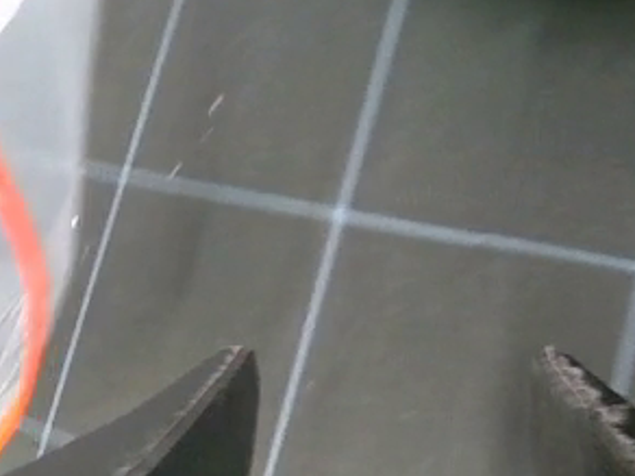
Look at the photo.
**Question:** Of the spot at pixel [227, 101] and the spot at pixel [523, 305], which sits deeper in the scene?
**Answer:** spot at pixel [227, 101]

**Question:** Distance between the spot at pixel [523, 305] and the spot at pixel [238, 431] please
(Unit: millimetres)
**Answer:** 149

**Question:** Please verify whether the lens is less than 350 mm from the spot at pixel [603, 264]. Yes or no?
**Answer:** yes

**Question:** Depth of the spot at pixel [220, 44] from the viewer, in millimetres?
**Answer:** 352

**Question:** Depth of the spot at pixel [238, 431] from the viewer, in millimetres?
**Answer:** 137

